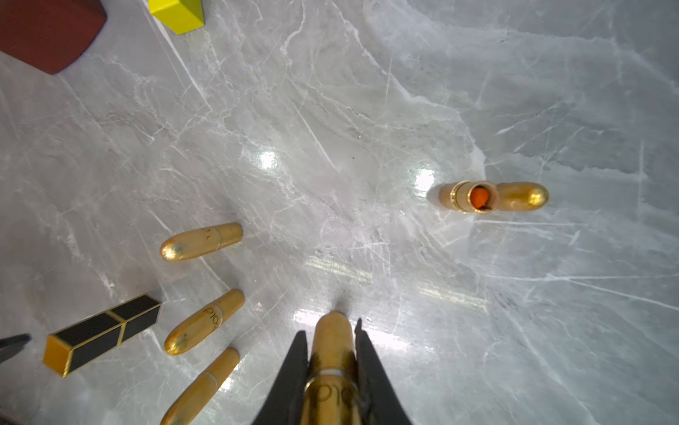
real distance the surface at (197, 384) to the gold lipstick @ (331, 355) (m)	0.17
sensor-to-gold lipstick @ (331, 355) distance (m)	0.08
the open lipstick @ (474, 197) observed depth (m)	0.13
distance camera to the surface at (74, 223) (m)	0.26
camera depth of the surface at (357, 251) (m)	0.20
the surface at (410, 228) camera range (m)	0.19
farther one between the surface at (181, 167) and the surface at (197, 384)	surface at (181, 167)
